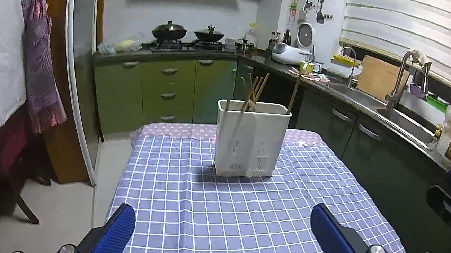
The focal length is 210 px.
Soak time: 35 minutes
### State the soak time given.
The soak time is 35 minutes.

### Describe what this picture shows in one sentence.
A kitchen with dark green cabinets, pans on a stove and a sink along the right, with a cloth-covered table in front holding a pale container of sticks, and gripper tips at the bottom edge.

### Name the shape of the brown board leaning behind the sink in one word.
Rectangular

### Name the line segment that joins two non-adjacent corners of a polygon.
A diagonal

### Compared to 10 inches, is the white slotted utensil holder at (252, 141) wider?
no

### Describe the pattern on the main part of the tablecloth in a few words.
Blue and white checks

